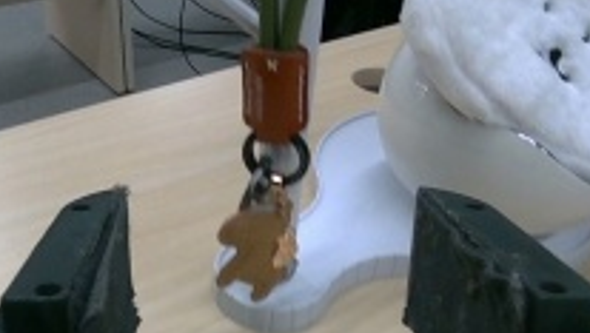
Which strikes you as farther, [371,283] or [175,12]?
[175,12]

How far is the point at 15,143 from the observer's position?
1.306 feet

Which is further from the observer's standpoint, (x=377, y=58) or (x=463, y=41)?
(x=377, y=58)

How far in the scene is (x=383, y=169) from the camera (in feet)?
1.264

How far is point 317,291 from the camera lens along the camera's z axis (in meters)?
0.294

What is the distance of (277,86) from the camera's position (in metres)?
0.225

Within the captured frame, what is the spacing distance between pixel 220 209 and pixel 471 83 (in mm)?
157

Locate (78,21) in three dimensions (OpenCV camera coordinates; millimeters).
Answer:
(-653, -439, 1808)

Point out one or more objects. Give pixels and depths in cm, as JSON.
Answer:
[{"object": "fluffy white bear pouch", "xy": [542, 32], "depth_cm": 29.9}]

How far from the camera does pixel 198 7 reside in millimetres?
2218

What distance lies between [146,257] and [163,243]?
0.015 metres

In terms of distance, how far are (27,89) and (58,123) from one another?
1.493 m

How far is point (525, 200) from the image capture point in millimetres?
294

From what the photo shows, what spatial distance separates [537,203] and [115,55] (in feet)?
5.156

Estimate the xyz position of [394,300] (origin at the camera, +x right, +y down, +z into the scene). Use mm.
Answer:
(49, 67, 313)

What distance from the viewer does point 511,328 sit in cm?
7.7

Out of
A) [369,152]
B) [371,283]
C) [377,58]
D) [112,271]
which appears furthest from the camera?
[377,58]

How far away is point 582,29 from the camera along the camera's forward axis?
0.312 metres
